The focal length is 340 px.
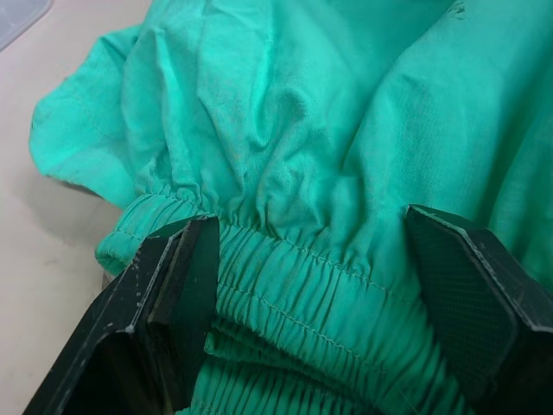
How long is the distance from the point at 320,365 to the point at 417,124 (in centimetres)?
7.0

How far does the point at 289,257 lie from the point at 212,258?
2.1 centimetres

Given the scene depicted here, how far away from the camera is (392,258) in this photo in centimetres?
9.0

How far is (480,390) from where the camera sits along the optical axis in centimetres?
6.5

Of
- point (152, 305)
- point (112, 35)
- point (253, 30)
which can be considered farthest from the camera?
point (112, 35)

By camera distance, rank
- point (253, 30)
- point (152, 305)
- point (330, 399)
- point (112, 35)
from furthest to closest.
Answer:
point (112, 35)
point (253, 30)
point (330, 399)
point (152, 305)

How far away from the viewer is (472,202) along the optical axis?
95 millimetres

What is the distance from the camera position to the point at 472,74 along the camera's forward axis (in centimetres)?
9.8

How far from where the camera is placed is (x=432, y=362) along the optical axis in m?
0.08

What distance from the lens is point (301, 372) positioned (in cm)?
8.6

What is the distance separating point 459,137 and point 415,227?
30 millimetres

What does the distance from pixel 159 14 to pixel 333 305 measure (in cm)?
12.9

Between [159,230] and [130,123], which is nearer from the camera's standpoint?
[159,230]

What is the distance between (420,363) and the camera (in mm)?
76

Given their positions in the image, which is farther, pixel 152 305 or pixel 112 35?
pixel 112 35

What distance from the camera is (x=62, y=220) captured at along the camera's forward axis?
0.538 feet

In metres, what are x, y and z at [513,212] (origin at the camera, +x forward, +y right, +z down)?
(0.088, 0.062, 0.001)

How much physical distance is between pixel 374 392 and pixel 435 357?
16mm

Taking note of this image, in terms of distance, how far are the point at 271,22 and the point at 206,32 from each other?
2.4cm

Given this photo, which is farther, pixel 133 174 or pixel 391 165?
pixel 133 174

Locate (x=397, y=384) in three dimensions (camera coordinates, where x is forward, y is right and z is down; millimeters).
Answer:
(77, 27, 40)

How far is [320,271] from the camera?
0.292 ft

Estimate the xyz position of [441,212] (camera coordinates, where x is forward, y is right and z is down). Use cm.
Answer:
(8.8, 4.3, 0.1)
